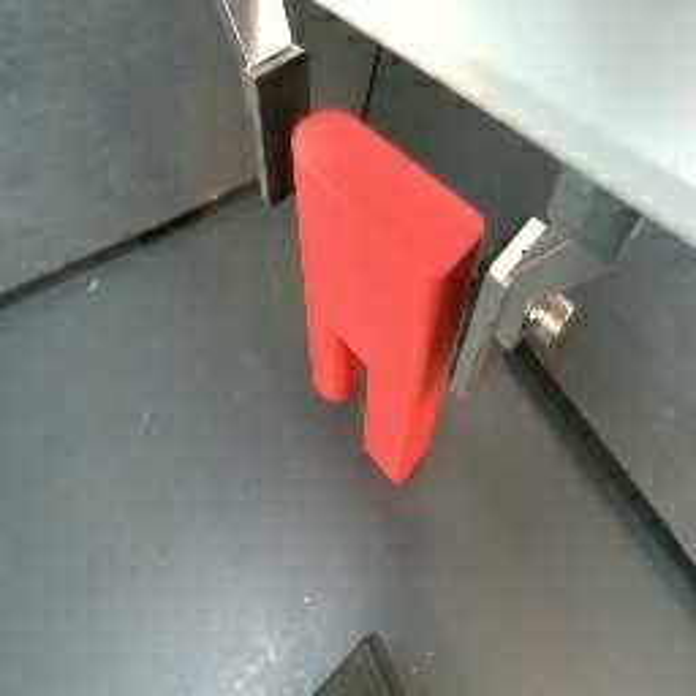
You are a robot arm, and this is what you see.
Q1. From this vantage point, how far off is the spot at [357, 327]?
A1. 14.6cm

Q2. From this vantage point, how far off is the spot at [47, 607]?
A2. 16.6cm

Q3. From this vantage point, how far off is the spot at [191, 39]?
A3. 24.4cm

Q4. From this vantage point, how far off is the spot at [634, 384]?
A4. 17.7cm

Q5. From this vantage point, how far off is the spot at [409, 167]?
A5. 12.3cm

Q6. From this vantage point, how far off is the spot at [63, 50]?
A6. 22.4cm

